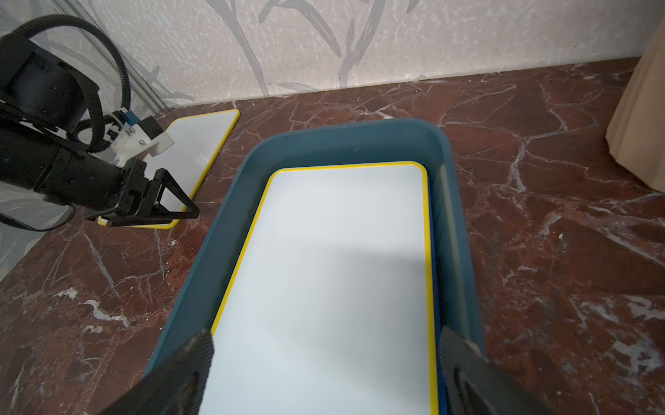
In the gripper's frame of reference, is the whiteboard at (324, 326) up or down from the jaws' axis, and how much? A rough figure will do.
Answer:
The gripper should go 10 centimetres down.
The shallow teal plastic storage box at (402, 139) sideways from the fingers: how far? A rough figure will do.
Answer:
Best guess: 9 centimetres to the right.
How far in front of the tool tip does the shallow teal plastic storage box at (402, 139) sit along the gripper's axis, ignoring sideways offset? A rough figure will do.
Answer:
About 23 centimetres along the axis.
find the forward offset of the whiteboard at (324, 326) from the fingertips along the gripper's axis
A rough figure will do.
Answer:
9 centimetres more.
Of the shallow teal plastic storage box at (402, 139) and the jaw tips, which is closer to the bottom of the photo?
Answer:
The jaw tips are closer to the bottom edge than the shallow teal plastic storage box at (402, 139).
